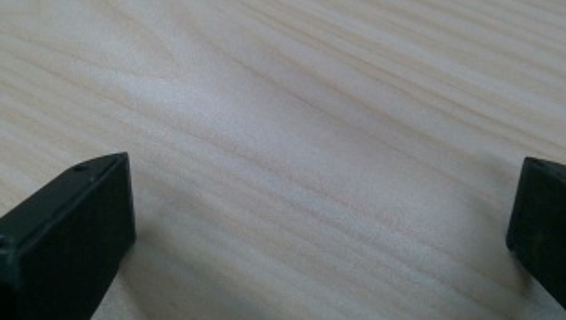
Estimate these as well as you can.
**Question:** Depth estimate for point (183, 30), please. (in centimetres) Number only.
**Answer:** 12.5

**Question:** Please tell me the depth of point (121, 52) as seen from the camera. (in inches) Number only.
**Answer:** 4.8

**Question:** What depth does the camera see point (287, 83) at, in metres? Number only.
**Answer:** 0.117

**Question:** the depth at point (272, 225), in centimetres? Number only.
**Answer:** 9.9

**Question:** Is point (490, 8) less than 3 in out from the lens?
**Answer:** No.

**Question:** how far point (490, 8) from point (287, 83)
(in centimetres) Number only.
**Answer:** 7.5

